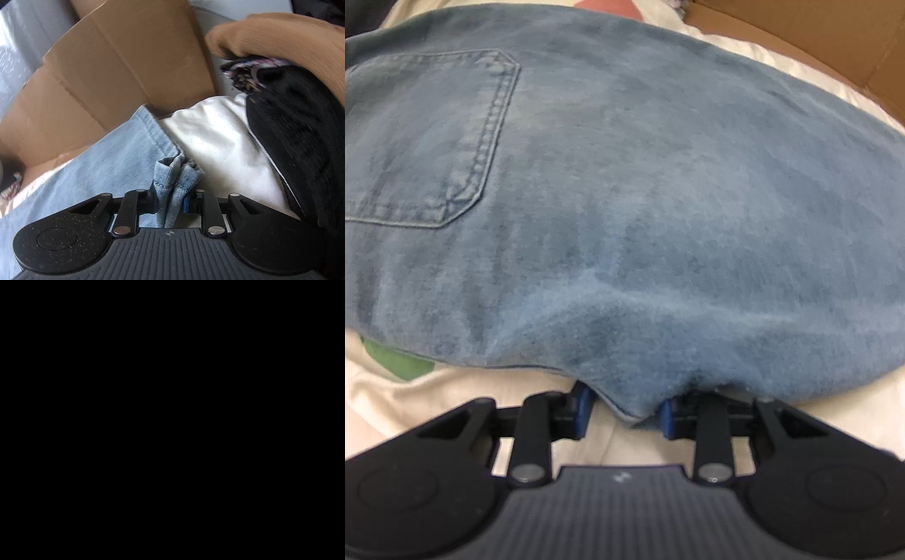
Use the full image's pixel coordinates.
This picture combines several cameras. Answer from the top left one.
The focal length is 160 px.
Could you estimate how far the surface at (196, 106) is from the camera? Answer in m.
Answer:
approx. 0.229 m
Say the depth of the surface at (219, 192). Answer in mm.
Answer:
approx. 132 mm
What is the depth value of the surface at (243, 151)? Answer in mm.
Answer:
approx. 145 mm
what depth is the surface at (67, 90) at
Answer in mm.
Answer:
approx. 237 mm
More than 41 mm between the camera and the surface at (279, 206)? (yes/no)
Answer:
yes
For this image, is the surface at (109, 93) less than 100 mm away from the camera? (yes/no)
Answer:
no
